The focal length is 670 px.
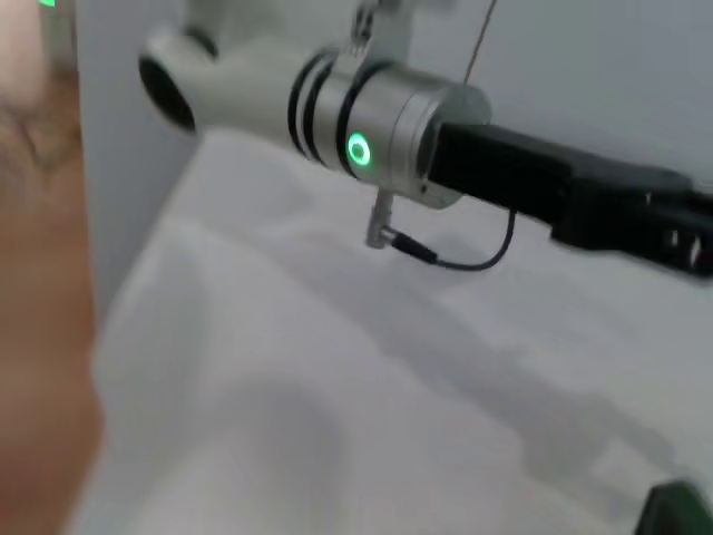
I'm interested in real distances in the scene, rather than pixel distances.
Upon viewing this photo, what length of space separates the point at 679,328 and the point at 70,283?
1.369 meters

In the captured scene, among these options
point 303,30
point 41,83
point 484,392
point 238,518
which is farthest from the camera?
point 41,83

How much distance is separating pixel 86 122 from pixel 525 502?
2.030 ft

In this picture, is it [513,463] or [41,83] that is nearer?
[513,463]

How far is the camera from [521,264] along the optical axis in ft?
1.750

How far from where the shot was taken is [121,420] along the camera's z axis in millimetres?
346

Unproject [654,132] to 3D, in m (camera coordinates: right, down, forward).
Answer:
(0.306, -0.146, 0.717)

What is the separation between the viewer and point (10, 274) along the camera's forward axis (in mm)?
1519

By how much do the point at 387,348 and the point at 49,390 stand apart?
111.6 cm

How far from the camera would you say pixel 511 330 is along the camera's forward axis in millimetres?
468

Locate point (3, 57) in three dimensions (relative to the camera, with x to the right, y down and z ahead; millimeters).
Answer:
(-1127, -667, 2130)

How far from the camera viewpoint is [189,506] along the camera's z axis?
1.048ft

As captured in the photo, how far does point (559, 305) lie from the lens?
0.501 meters

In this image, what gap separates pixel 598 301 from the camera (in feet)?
1.692

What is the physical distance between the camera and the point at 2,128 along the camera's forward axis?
6.162 feet

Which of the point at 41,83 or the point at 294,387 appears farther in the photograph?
the point at 41,83

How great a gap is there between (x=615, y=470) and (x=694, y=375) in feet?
0.406

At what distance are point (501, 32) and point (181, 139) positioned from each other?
14.05 inches

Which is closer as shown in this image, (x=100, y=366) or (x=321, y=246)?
(x=100, y=366)

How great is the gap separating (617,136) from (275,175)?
0.388 m

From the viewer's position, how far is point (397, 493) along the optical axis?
34.9cm

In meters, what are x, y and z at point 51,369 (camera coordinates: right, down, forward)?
(-0.627, 0.199, 1.368)

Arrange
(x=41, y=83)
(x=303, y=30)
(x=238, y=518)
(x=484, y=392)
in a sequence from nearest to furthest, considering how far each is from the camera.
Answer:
(x=238, y=518) → (x=484, y=392) → (x=303, y=30) → (x=41, y=83)
